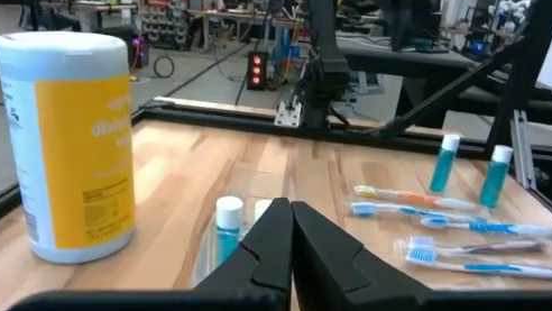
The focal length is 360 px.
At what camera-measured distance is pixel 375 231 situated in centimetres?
42.3

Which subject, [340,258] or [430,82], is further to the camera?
[430,82]

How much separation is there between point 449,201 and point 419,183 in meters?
0.06

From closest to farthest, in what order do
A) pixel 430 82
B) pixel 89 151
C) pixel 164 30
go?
pixel 89 151 → pixel 430 82 → pixel 164 30

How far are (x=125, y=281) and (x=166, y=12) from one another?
4.35m

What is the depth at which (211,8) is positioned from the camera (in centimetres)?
414.0

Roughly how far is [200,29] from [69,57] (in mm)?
4406

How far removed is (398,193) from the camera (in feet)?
1.64

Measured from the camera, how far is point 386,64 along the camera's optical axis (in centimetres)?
97.8

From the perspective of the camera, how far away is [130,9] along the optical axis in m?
4.01

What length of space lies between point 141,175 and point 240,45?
4176 millimetres

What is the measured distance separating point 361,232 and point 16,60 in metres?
0.37

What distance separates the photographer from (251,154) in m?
0.57

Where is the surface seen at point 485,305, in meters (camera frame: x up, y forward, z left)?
(-0.015, 0.036, -0.020)

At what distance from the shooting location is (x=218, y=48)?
452.4 cm

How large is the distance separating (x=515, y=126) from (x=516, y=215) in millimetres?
214

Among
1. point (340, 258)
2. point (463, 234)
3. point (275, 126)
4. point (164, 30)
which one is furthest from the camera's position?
point (164, 30)

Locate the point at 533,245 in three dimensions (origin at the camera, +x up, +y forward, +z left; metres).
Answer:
(-0.100, 0.420, -0.287)

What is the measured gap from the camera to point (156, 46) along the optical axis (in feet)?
14.11

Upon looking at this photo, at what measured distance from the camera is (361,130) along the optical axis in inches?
25.95

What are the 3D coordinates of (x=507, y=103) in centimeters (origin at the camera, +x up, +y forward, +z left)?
(8.8, 63.4, -39.3)

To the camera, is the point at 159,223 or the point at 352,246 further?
the point at 159,223

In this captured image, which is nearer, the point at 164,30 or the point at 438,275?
the point at 438,275
